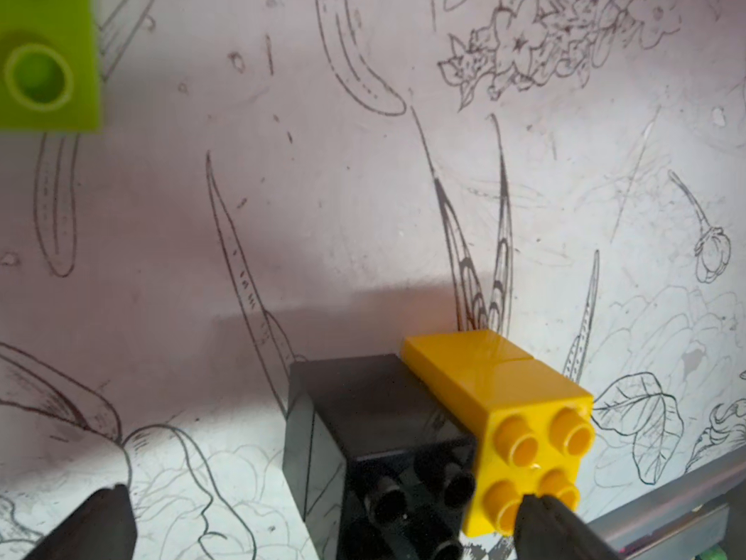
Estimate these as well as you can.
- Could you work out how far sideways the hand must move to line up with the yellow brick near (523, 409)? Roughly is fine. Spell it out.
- right by forty-three millimetres
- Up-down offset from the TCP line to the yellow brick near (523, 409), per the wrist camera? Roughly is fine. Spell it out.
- up by nine millimetres
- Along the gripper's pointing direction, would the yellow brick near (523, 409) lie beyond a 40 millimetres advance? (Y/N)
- N
